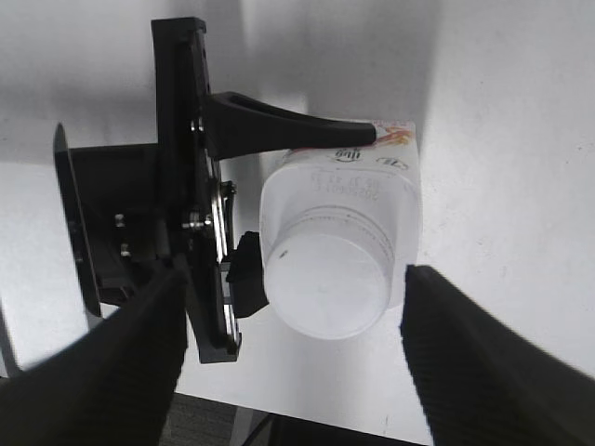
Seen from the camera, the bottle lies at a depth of 14.1 cm.
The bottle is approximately 5.5 cm in width.
